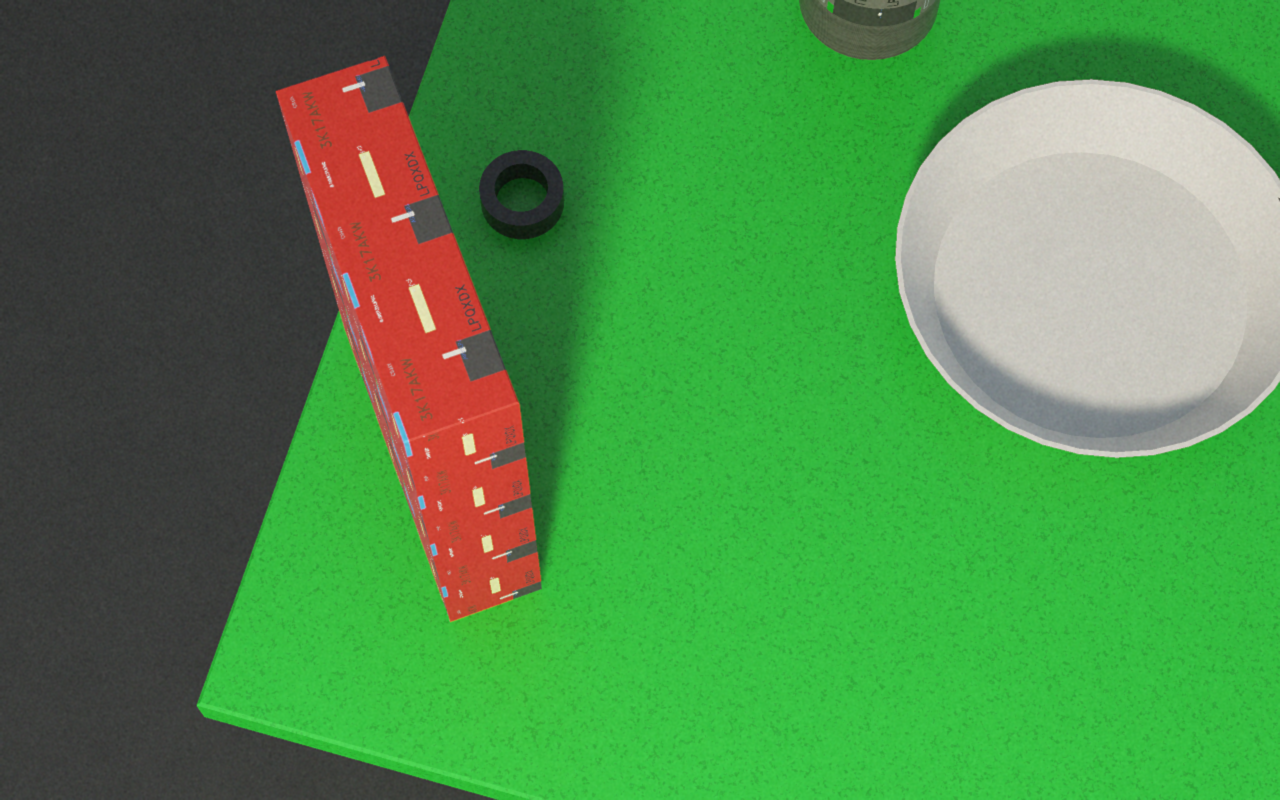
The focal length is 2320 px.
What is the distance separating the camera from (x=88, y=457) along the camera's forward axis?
227.6cm

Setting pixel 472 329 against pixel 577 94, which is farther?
pixel 577 94

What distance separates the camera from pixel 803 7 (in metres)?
1.441

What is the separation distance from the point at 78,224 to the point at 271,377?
26.7 cm

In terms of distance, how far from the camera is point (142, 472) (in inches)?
89.39

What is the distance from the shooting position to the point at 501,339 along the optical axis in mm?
1368

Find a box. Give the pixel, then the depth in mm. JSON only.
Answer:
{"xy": [417, 334], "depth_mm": 1057}

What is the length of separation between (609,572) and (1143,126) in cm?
42.1

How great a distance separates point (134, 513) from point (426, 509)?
1.195 m

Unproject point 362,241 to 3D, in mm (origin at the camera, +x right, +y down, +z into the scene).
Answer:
(-129, -73, 1075)

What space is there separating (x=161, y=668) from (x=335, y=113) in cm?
120.6

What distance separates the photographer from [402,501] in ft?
4.366

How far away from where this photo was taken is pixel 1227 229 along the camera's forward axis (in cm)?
139.0

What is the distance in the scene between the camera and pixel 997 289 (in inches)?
54.21

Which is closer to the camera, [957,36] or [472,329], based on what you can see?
[472,329]

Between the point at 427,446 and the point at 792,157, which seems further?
the point at 792,157

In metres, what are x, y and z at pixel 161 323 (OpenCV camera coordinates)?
(-0.481, -0.077, 2.329)

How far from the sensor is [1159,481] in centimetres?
133.7
